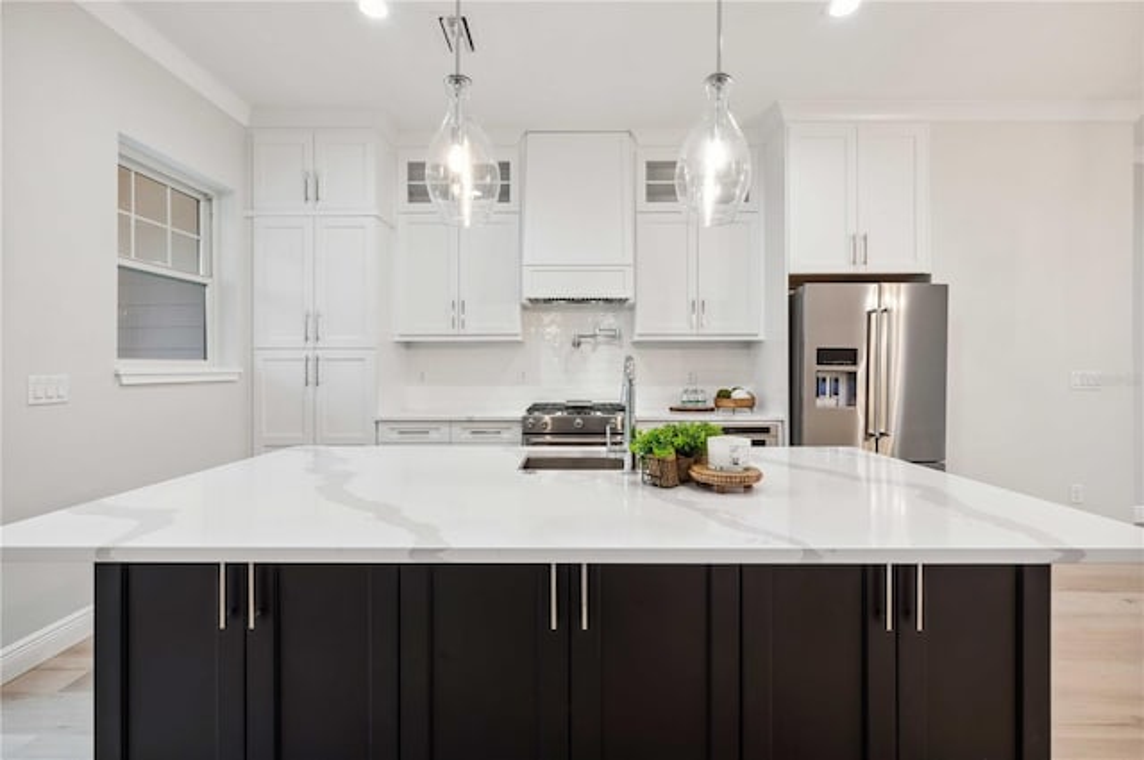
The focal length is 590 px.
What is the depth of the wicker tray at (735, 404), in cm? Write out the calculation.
Opposite edges: (714, 404), (755, 403)
Physical size ≈ 27.9 cm
Size in pixels = sqrt((755 - 714)^2 + (404 - 403)^2) = 41 px
Depth = focal length * physical size / size in pixels = 590 * 27.9 / 41 = 401.5 cm
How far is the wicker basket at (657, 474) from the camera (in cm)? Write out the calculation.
Opposite edges: (640, 471), (678, 471)
Physical size ≈ 10.8 cm
Size in pixels = 678 - 640 = 38 px
Depth = focal length * physical size / size in pixels = 590 * 10.8 / 38 = 167.7 cm
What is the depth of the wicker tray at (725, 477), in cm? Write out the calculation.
Opposite edges: (689, 475), (761, 479)
Physical size ≈ 19.4 cm
Size in pixels = sqrt((761 - 689)^2 + (479 - 475)^2) = 72 px
Depth = focal length * physical size / size in pixels = 590 * 19.4 / 72 = 159.0 cm
